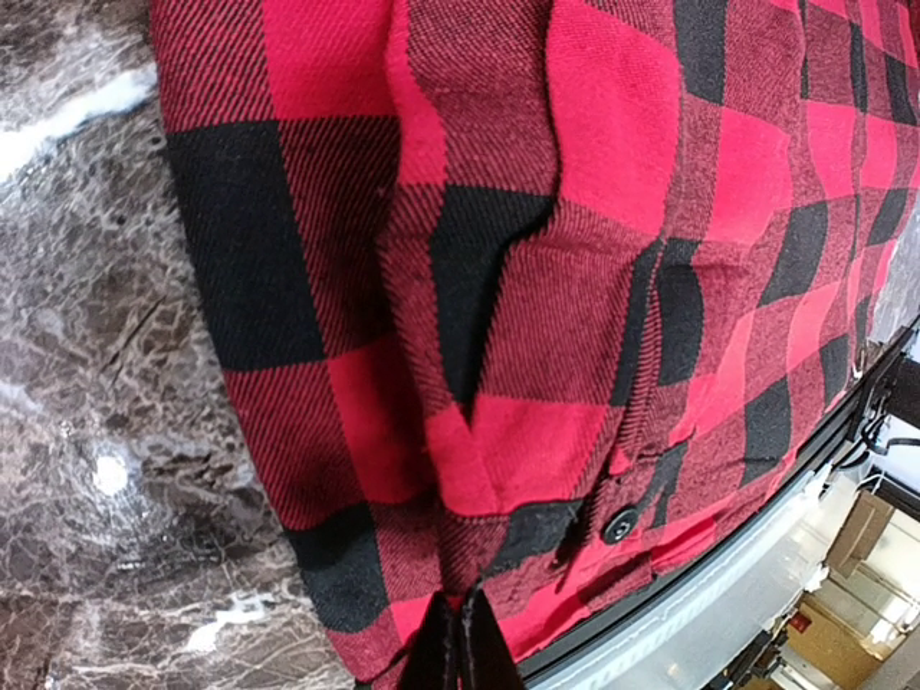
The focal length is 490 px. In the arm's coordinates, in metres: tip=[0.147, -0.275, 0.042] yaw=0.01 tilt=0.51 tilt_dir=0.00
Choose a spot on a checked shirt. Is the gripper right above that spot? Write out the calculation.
Checked shirt: pixel (575, 286)
Going straight down, the gripper lands at: (417, 549)
Offset right in the picture ≈ 0.029 m
Offset up in the picture ≈ 0.062 m
Picture right, in the arm's axes = (cos(yaw), sin(yaw)) = (cos(0.01), sin(0.01)) = (1.000, 0.010)
Picture up, in the arm's axes = (-sin(yaw), cos(yaw)) = (-0.010, 1.000)
Move = offset right × picture right + offset up × picture up = 0.029 × (1.000, 0.010) + 0.062 × (-0.010, 1.000) = (0.028, 0.062) m
Target = tip + move = (0.147, -0.275) + (0.028, 0.062) = (0.175, -0.213) m
Distance to move = √(0.028² + 0.062²) = 0.068 m
Lined up (within 0.02 m)? 0.068 ≥ 0.02, so no
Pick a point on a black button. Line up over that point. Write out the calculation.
Black button: pixel (620, 525)
Going straight down, the gripper lands at: (417, 549)
Offset right in the picture ≈ 0.048 m
Offset up in the picture ≈ -0.002 m
Picture right, in the arm's axes = (cos(yaw), sin(yaw)) = (cos(0.01), sin(0.01)) = (1.000, 0.010)
Picture up, in the arm's axes = (-sin(yaw), cos(yaw)) = (-0.010, 1.000)
Move = offset right × picture right + offset up × picture up = 0.048 × (1.000, 0.010) + (-0.002) × (-0.010, 1.000) = (0.048, -0.002) m
Target = tip + move = (0.147, -0.275) + (0.048, -0.002) = (0.195, -0.277) m
Distance to move = √(0.048² + (-0.002)²) = 0.048 m
Lined up to begin with (within 0.02 m)? 0.048 ≥ 0.02, so no
